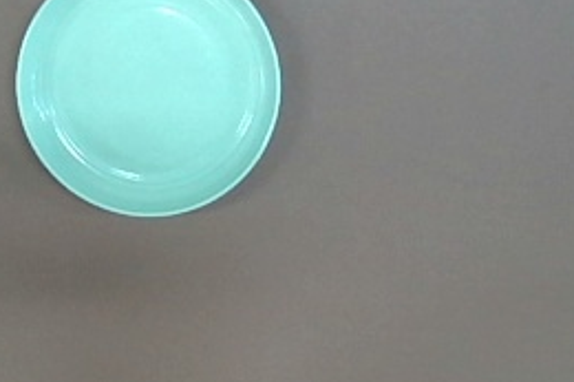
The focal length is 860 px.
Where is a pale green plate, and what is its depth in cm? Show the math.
Position in the image: (149, 62)
Endpoints: (16, 85), (279, 85)
Apparent size = 279 - 16 = 263 px
Actual size ≈ 19.8 cm
Depth = focal length · actual size / apparent size = 860 · 19.8 / 263 = 64.7 cm
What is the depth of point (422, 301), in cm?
69.0
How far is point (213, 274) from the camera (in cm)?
69.3
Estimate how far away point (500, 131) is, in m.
0.661
